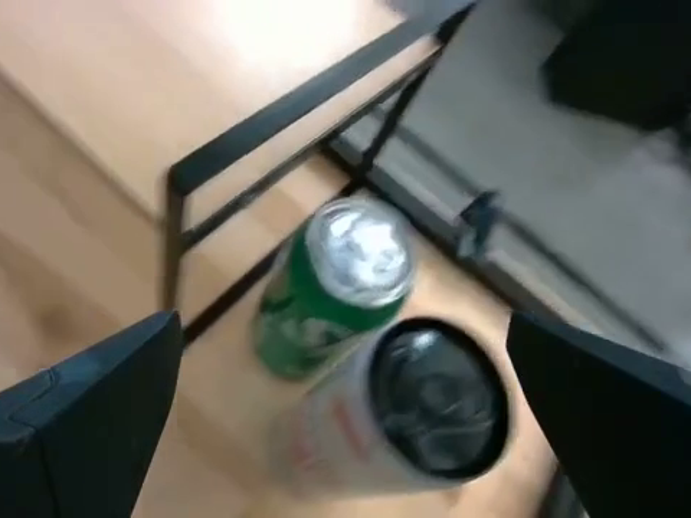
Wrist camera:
The white can at (x=409, y=396) and the green can at (x=330, y=288) are 2.5 inches apart.
The white can at (x=409, y=396) lies at roughly 5.9 inches from the camera.
The green can at (x=330, y=288) lies at roughly 7.8 inches from the camera.
Looking through the camera, the spot at pixel (x=411, y=369) is about 6.2 inches away.
Looking through the camera, the spot at pixel (x=530, y=491) is about 12.5 inches away.
Along the camera's viewing axis, the spot at pixel (x=379, y=255) is 8.3 inches out.
Weighing the spot at pixel (x=244, y=264) against the spot at pixel (x=434, y=252) for camera distance, the nearer is the spot at pixel (x=244, y=264).
